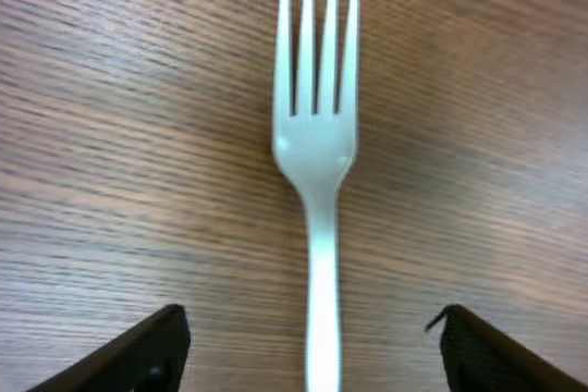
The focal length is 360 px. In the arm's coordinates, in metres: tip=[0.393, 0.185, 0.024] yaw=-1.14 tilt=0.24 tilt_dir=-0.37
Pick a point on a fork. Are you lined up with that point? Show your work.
Fork: pixel (315, 123)
Where the gripper would land: (298, 261)
Gap right in the image ≈ 0.006 m
Gap up in the image ≈ 0.050 m
Image right, in the arm's axes = (cos(yaw), sin(yaw)) = (cos(-1.14), sin(-1.14)) = (0.418, -0.909)
Image up, in the arm's axes = (-sin(yaw), cos(yaw)) = (0.909, 0.418)
Move = gap right · image right + gap up · image up = 0.006 · (0.418, -0.909) + 0.050 · (0.909, 0.418) = (0.048, 0.015) m
New position = tip + move = (0.393, 0.185) + (0.048, 0.015) = (0.441, 0.200) m
Distance to move = √(0.048² + 0.015²) = 0.050 m
Lined up (within 0.02 m)? 0.050 ≥ 0.02, so no
